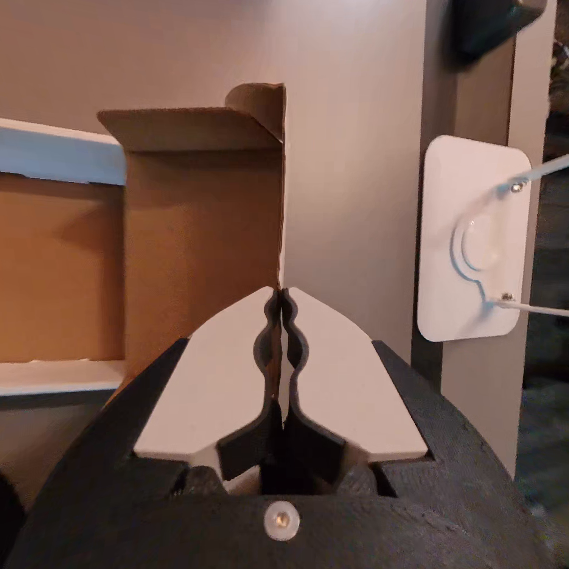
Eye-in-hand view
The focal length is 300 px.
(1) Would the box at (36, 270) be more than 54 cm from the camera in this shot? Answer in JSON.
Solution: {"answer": false}
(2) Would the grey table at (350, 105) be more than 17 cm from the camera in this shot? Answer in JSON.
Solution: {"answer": true}
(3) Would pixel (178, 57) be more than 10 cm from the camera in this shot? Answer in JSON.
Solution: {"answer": true}
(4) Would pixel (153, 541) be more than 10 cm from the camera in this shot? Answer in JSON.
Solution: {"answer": false}
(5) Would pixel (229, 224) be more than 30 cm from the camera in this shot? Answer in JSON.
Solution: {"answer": false}
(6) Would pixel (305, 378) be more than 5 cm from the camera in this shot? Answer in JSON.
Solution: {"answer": true}
